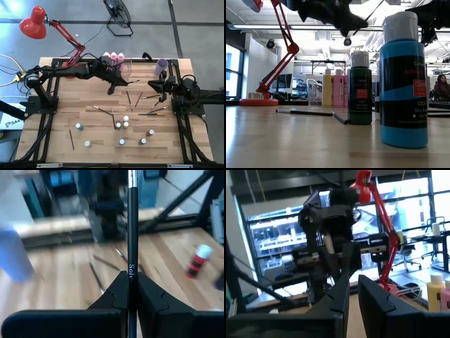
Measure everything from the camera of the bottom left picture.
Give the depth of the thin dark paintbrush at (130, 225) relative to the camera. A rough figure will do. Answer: 9 cm
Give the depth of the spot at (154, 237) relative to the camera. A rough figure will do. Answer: 54 cm
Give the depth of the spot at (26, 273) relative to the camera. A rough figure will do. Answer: 41 cm
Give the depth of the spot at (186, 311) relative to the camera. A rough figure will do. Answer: 5 cm
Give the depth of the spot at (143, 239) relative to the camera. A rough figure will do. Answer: 53 cm
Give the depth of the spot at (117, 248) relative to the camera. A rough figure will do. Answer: 50 cm
